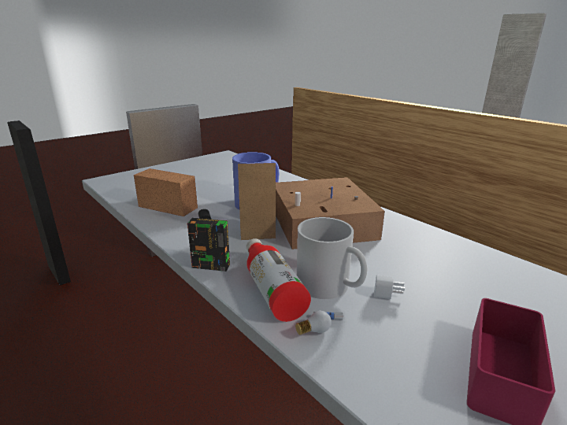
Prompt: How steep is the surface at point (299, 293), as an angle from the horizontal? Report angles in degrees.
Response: Approximately 90 deg

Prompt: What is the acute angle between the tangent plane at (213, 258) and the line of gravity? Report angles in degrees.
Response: Approximately 0 deg

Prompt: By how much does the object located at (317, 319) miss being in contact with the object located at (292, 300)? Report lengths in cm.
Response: Approximately 1.7 cm

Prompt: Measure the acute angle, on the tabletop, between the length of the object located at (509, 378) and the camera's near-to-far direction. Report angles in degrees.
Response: Approximately 27 deg

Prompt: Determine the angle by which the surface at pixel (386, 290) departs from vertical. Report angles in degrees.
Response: Approximately 0 deg

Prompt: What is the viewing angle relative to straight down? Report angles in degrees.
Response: Approximately 65 deg

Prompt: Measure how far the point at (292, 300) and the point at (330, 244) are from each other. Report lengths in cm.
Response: Approximately 10.1 cm

